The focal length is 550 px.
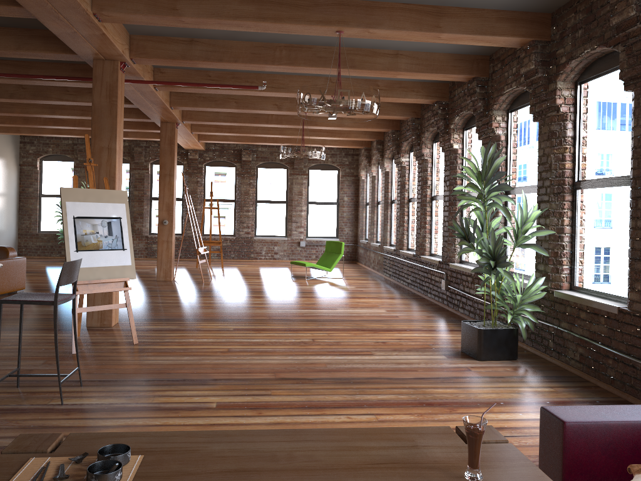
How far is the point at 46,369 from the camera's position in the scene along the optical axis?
4649mm

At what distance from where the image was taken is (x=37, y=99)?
9.10 m

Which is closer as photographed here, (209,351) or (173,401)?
(173,401)

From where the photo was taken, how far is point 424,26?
5.30 meters

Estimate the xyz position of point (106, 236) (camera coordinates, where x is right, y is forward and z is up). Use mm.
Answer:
(-2184, 5648, -220)

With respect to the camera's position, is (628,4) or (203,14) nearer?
(628,4)

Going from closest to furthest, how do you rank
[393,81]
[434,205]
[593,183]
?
[593,183] → [393,81] → [434,205]

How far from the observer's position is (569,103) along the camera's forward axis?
534cm

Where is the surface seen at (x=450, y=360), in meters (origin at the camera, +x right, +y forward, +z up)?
(1.24, 5.29, -1.39)

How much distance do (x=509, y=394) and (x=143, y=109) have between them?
7577 millimetres

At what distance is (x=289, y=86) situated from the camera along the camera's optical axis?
8093 millimetres

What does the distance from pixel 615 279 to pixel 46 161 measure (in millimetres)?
14768

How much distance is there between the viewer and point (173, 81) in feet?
23.9

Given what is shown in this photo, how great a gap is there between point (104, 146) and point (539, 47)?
481 cm

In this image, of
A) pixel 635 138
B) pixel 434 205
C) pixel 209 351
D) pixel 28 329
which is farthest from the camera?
pixel 434 205

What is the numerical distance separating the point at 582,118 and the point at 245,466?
4.78 meters

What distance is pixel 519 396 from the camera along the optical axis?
4.26 metres

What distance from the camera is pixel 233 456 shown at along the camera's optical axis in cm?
183

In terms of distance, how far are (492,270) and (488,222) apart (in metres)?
0.67

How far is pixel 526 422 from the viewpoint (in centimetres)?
371

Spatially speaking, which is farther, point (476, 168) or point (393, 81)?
point (393, 81)

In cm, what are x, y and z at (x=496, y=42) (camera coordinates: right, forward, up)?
(176, 556, 172)

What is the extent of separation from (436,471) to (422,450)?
0.16 metres
